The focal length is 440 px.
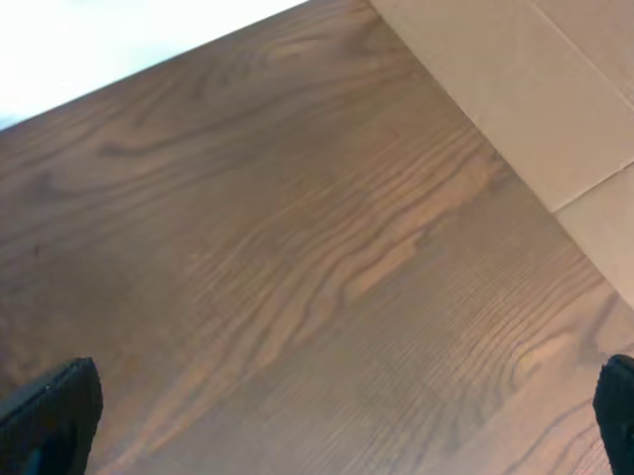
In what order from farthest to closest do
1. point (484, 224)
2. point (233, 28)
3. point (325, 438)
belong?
point (233, 28) → point (484, 224) → point (325, 438)

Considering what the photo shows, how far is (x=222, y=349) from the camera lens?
1.407 ft

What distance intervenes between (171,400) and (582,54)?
0.50m

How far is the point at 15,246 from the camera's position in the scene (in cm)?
44.2

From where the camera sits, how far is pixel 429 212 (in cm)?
49.7

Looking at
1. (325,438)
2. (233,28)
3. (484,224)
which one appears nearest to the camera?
(325,438)

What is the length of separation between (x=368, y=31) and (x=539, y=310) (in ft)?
1.36

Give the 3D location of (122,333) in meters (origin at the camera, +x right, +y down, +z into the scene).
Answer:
(-0.180, 0.090, 0.425)

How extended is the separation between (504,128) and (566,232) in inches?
5.89

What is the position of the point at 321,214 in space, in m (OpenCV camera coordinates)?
(0.007, -0.026, 0.483)

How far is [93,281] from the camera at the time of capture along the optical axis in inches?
17.25

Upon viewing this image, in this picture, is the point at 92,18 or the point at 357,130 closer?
the point at 92,18

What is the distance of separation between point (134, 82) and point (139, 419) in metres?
0.36

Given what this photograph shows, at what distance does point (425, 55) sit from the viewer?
1.827 ft

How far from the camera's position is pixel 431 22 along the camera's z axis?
520mm

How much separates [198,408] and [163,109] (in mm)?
321

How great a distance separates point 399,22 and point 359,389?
1.513ft

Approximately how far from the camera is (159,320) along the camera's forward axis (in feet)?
1.42

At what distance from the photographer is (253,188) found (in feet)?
1.59

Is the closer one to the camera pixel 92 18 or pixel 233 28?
pixel 92 18

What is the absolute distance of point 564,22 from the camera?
382 millimetres

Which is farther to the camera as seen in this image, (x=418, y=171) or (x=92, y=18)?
(x=418, y=171)

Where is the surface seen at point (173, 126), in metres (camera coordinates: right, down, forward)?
(-0.157, -0.123, 0.499)
